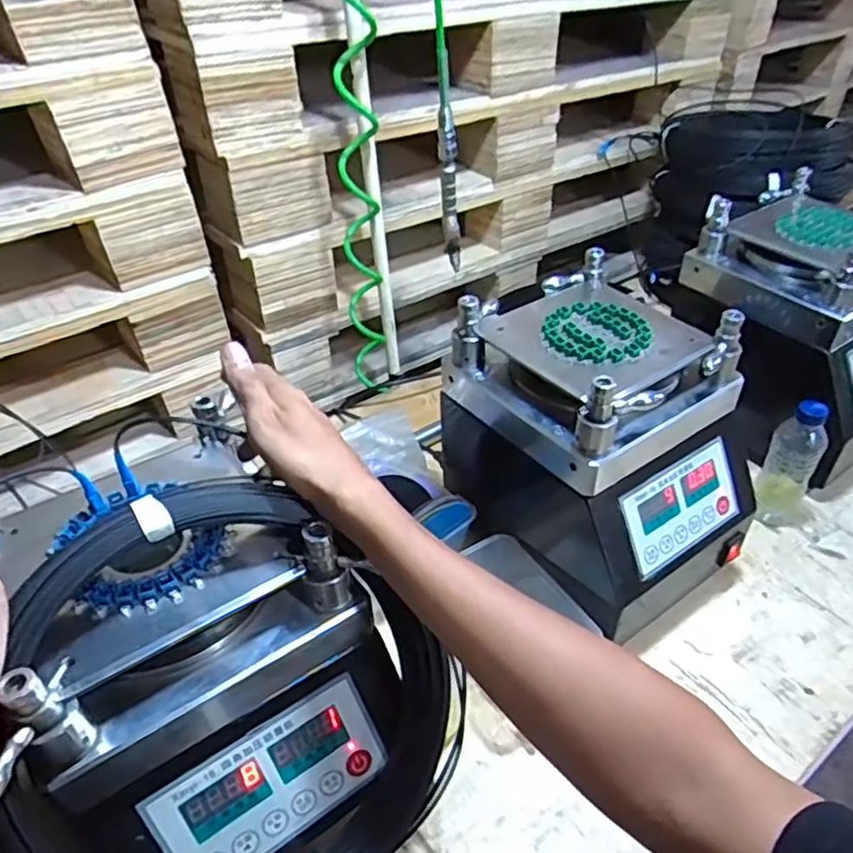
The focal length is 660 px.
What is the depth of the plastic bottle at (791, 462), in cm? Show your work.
Edge pixels: (820, 402), (763, 522)
Real size ~ 16.0 cm
Apparent size = sqrt((820 - 763)**2 + (522 - 402)**2) = 133 px
Distance = focal length * real size / apparent size = 660 * 16.0 / 133 = 79.4 cm
